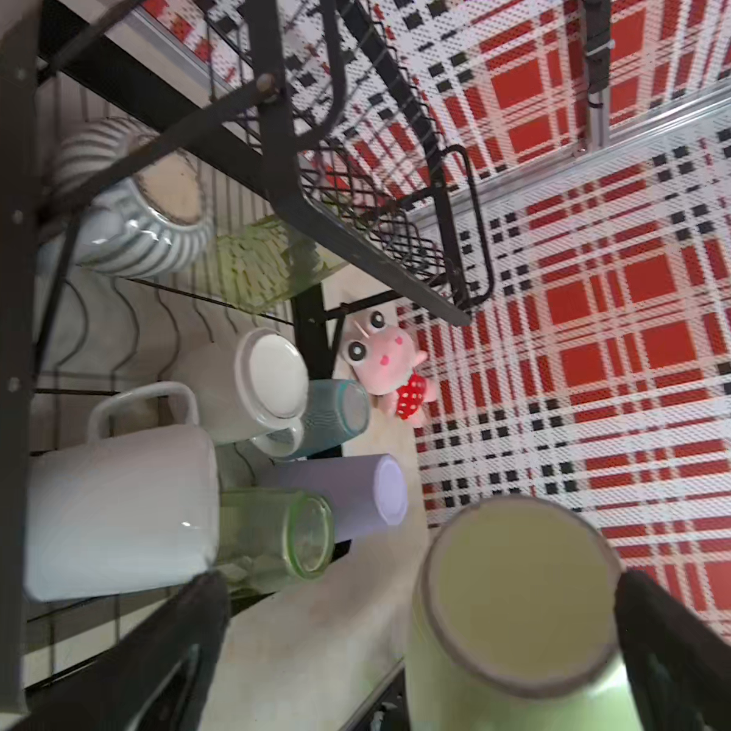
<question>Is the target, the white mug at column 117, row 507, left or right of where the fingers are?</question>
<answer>left</answer>
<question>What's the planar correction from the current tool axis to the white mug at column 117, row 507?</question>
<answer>16.4 cm left, 7.9 cm down</answer>
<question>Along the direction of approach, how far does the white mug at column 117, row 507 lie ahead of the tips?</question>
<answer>roughly 10.4 cm</answer>
